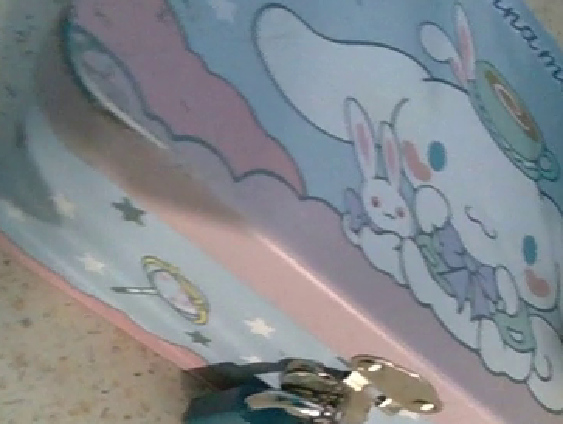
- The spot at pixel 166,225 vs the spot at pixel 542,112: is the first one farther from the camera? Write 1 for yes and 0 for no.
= 0
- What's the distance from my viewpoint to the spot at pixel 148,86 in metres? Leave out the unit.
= 0.093
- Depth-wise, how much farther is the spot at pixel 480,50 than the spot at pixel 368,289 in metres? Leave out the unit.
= 0.049
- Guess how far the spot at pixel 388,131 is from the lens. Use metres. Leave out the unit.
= 0.124
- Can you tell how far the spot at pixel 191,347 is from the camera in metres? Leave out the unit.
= 0.144
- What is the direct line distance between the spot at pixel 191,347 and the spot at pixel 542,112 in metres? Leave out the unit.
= 0.112
